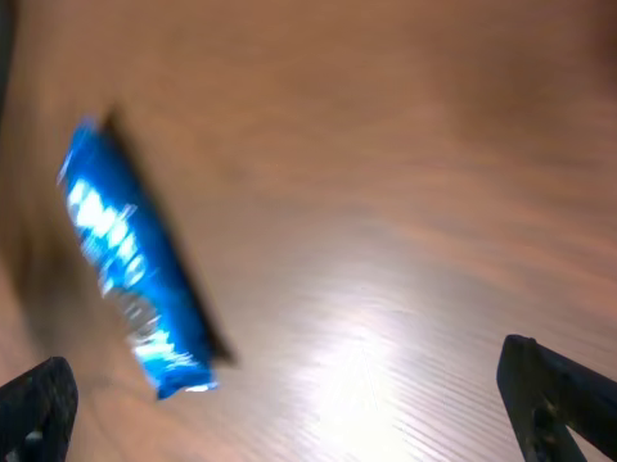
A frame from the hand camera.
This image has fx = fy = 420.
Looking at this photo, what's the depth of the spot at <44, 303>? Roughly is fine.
Approximately 0.36 meters
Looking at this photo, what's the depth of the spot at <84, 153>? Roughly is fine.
Approximately 0.29 meters
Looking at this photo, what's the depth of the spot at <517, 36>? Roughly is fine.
Approximately 0.20 meters
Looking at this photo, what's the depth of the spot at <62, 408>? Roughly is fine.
Approximately 0.09 meters
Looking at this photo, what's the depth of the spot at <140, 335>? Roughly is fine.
Approximately 0.28 meters
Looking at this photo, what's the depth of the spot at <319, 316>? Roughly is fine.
Approximately 0.25 meters
